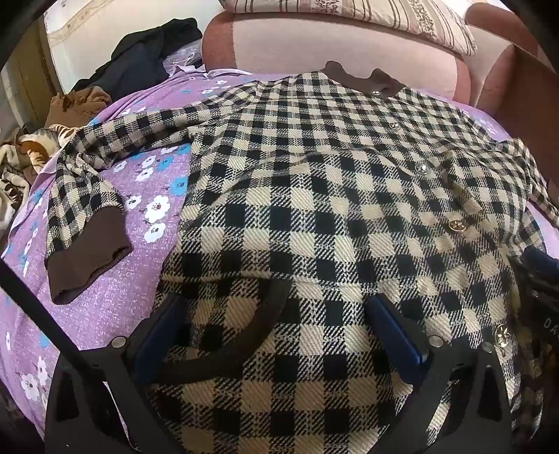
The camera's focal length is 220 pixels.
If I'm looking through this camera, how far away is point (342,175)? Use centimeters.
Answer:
15.3
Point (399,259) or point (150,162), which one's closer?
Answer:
point (399,259)
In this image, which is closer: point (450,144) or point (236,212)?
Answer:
point (236,212)
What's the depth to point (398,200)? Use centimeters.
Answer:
14.7
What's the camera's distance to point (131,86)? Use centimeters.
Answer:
33.6
